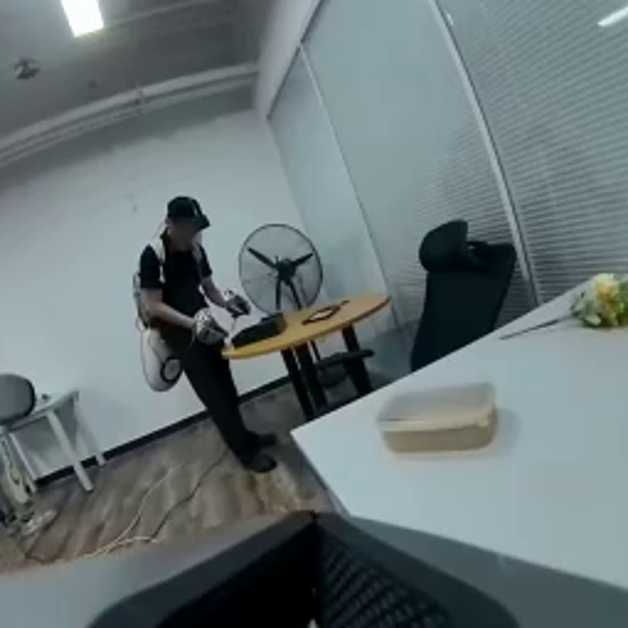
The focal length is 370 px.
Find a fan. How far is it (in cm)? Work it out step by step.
Location: (279, 264)
Endpoints: (240, 268), (321, 268)
Apparent size = 321 - 240 = 81 px
Real size ≈ 66.6 cm
Depth = focal length × real size / apparent size = 370 × 66.6 / 81 = 304.2 cm
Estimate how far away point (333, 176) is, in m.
2.27
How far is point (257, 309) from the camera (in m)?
3.12
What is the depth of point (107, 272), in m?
2.87
